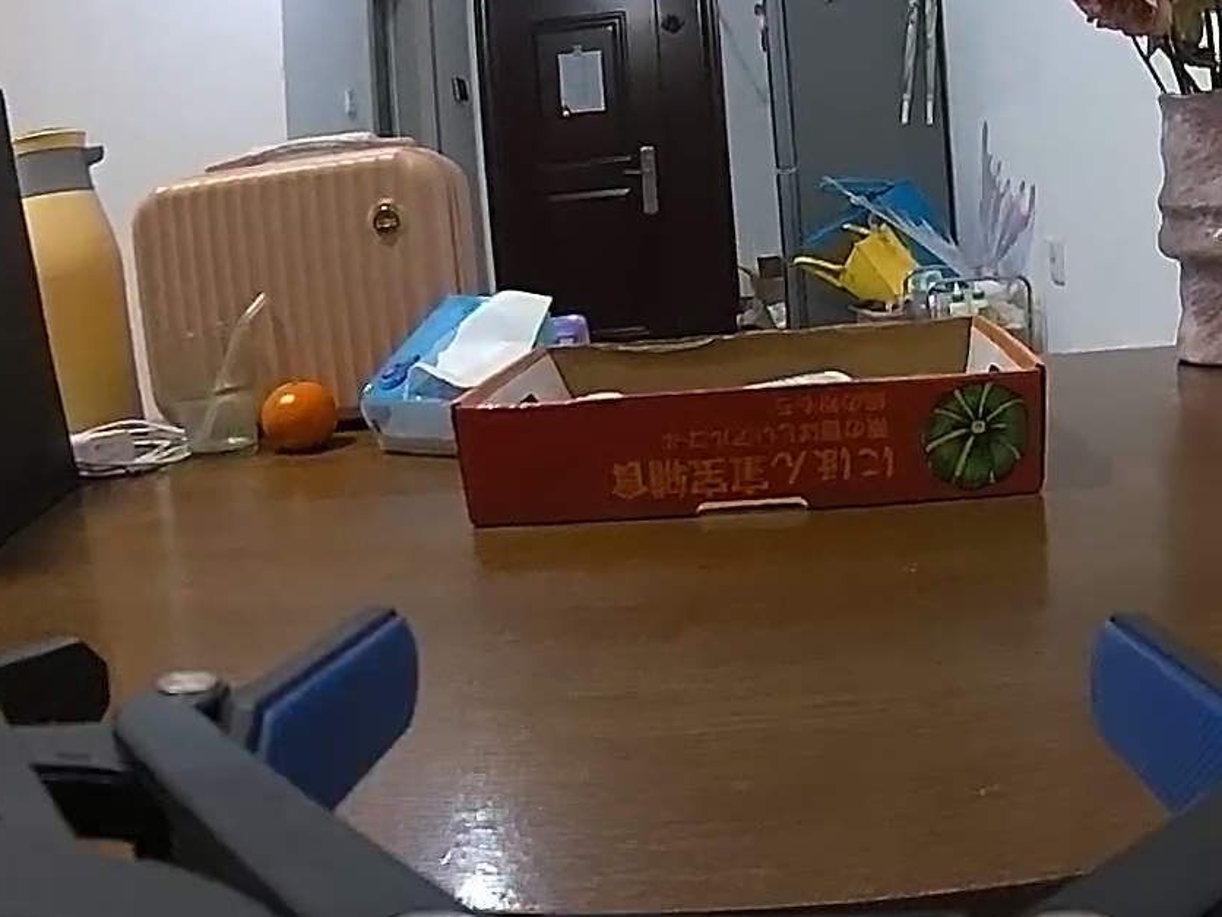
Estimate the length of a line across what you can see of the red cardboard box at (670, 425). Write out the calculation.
Physical size ≈ 32.6 cm
Endpoints: (455, 439), (1047, 403)
Apparent size = sqrt((1047 - 455)^2 + (439 - 403)^2) = 593 px
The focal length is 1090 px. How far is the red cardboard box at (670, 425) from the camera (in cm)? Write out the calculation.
Distance = focal length * physical size / apparent size = 1090 * 32.6 / 593 = 59.9 cm
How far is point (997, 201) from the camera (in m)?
2.790
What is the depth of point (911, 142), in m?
3.425
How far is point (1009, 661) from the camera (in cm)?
38.8
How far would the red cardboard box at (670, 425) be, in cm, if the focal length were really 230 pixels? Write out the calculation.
Distance = focal length * physical size / apparent size = 230 * 32.6 / 593 = 12.6 cm
